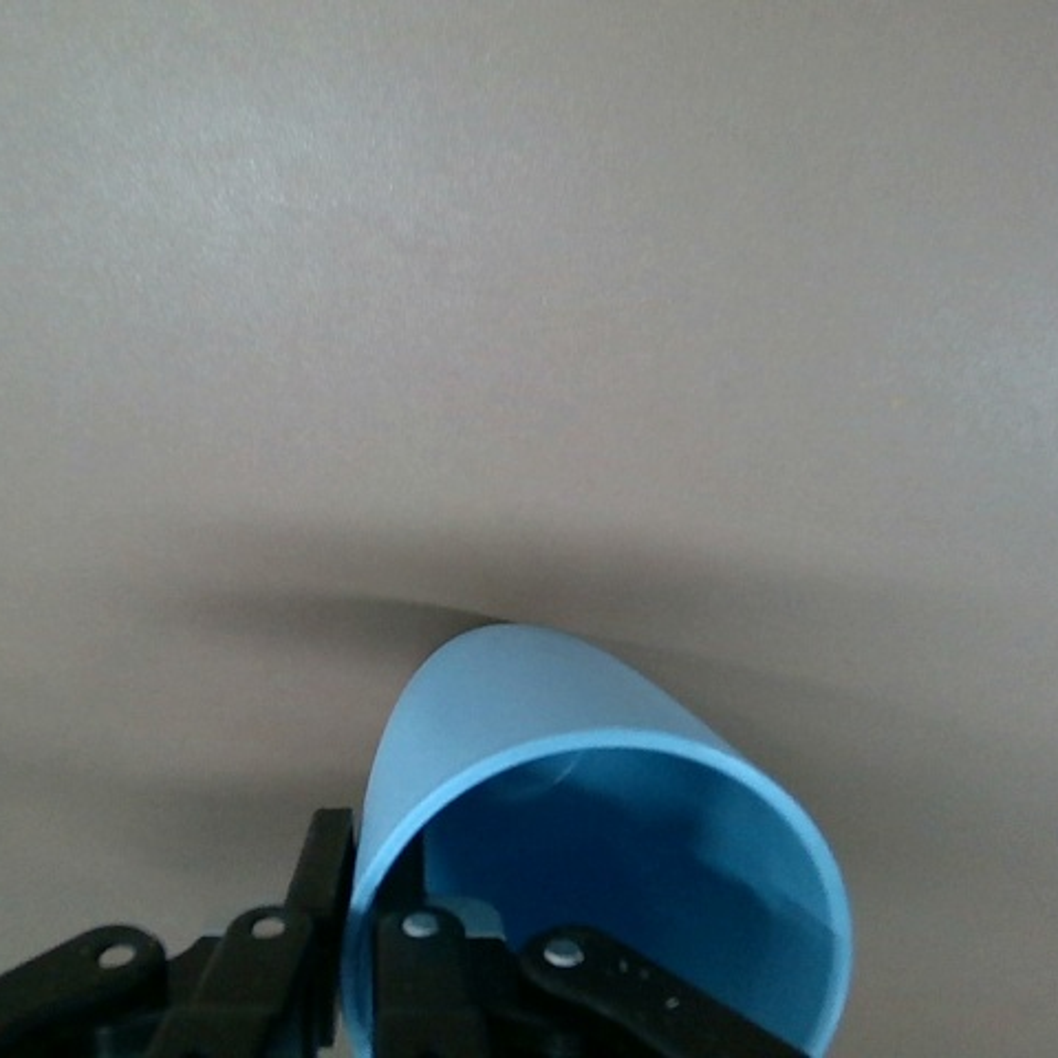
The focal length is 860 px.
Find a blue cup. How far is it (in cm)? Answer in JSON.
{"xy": [567, 794], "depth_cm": 23.0}
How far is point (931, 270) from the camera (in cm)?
20.7
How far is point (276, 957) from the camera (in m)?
0.11
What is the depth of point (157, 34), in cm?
19.4
